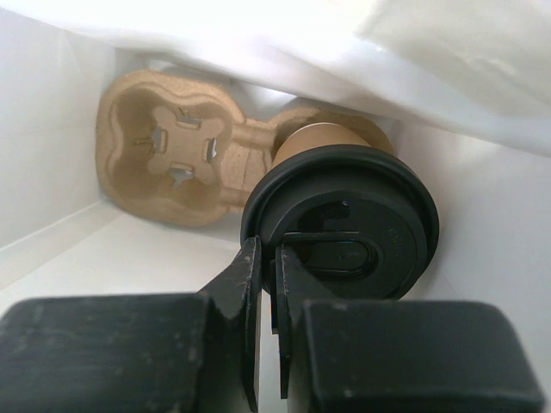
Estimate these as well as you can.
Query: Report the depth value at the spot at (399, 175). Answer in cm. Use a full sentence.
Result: In this image, the depth of the spot at (399, 175) is roughly 13.5 centimetres.
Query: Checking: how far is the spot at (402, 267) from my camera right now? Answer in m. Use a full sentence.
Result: Measured from the camera, the spot at (402, 267) is 0.145 metres away.
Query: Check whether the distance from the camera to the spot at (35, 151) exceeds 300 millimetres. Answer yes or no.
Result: no
